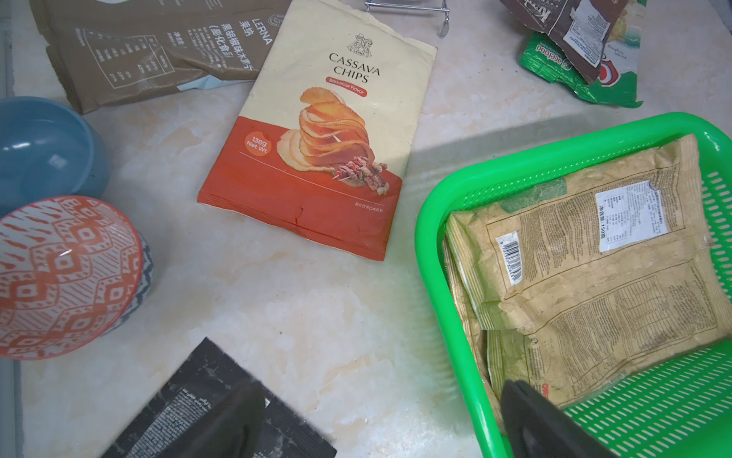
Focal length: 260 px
remaining gripper advance to the cream-and-orange bag at (311, 164)?
About 21.9cm.
Which side would I find the cream-and-orange bag at (311, 164) on relative to my fingers, left or right?
Left.
